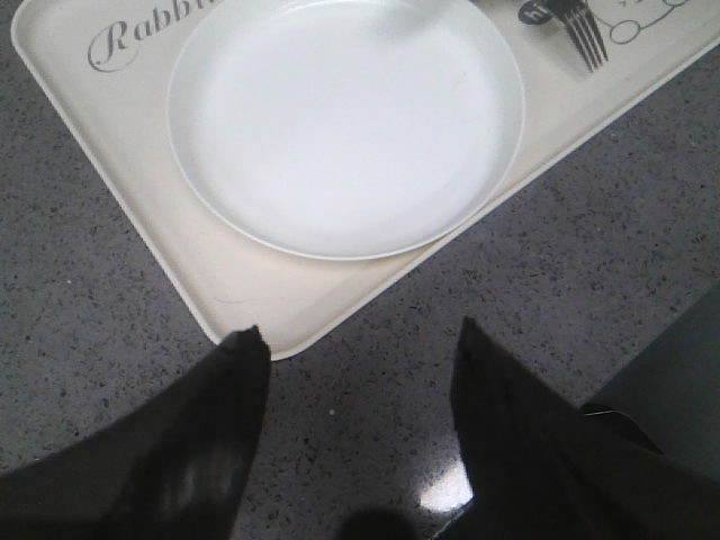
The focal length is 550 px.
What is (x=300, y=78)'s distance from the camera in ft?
1.044

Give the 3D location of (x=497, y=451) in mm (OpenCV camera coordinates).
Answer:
(23, 35, 95)

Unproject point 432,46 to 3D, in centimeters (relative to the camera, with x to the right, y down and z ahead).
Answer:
(4.2, -11.6, 32.4)

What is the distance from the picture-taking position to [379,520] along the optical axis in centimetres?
23.3

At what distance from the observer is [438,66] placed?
0.319 meters

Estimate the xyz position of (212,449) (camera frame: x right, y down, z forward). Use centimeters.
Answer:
(-2.4, 3.4, 9.1)

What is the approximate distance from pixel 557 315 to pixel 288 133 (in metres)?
0.169

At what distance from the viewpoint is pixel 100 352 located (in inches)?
10.30

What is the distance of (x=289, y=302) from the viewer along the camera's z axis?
0.270 metres

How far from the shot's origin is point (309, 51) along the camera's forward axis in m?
0.325

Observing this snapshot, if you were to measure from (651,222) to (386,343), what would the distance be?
0.153 meters

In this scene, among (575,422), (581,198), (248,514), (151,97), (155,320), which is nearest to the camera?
(575,422)

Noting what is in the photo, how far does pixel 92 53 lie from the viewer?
0.328m

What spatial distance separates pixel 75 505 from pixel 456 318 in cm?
22.1

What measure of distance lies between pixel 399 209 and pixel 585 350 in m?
0.112

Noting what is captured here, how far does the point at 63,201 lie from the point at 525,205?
24.3cm

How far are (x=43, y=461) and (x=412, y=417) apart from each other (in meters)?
0.197

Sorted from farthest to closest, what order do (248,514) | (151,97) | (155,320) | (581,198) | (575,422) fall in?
(151,97) > (581,198) > (155,320) > (248,514) > (575,422)

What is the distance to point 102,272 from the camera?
27.7 cm

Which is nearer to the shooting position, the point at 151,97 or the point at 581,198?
the point at 581,198

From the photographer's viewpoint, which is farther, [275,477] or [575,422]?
[275,477]

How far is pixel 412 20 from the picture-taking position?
32.9 centimetres

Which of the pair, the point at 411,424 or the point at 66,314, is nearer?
the point at 411,424
